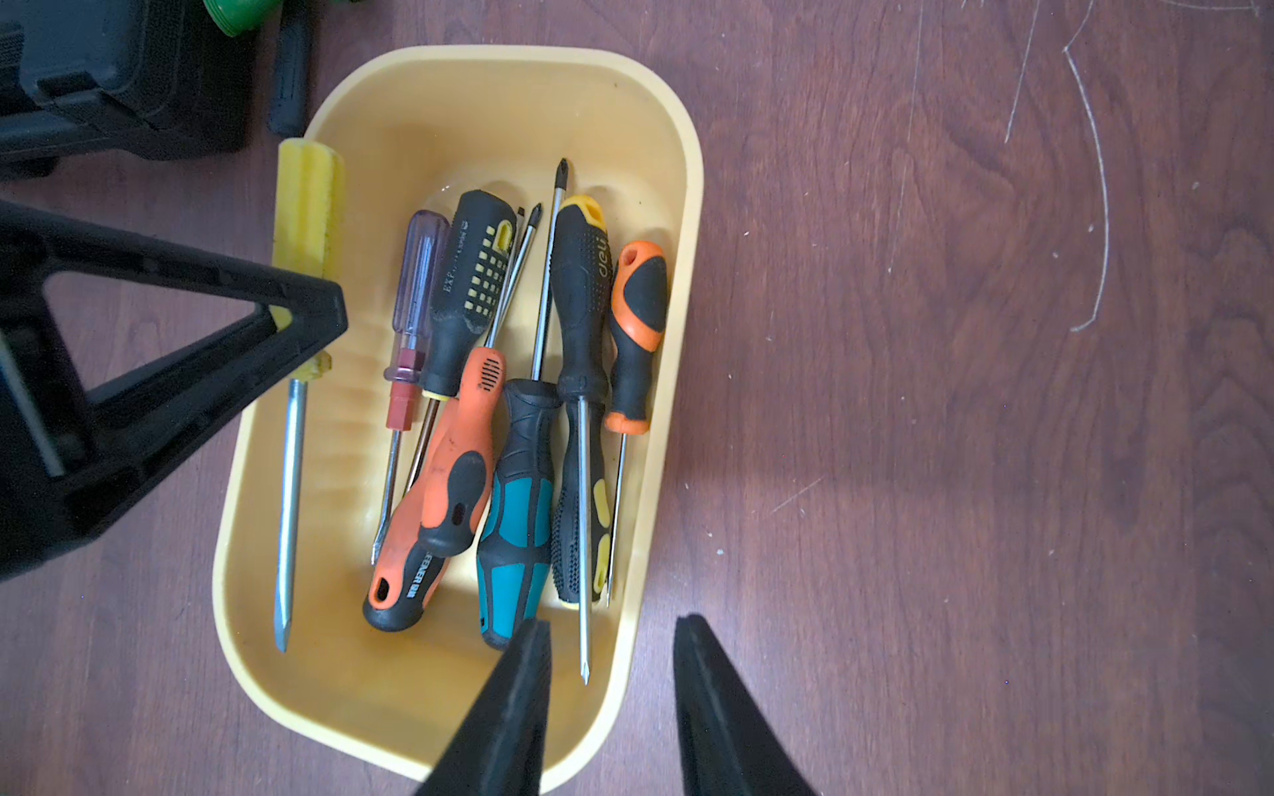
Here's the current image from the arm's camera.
> Hey, can you tell me if the black grip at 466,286 is narrower than 6 cm? Answer yes or no.
yes
> How far should the black grip at 466,286 move left/right, up/down and forward/back, in the camera's frame, to reach where the orange-and-black screwdriver at 639,300 is? I need it in cm. Round it.
8 to the right; 1 down; 2 back
